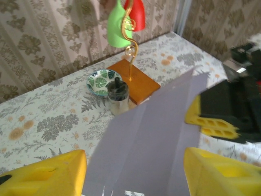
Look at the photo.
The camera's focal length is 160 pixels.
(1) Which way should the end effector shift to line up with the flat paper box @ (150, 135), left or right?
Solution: Right.
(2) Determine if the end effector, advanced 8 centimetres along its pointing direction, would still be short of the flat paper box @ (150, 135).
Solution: Yes.
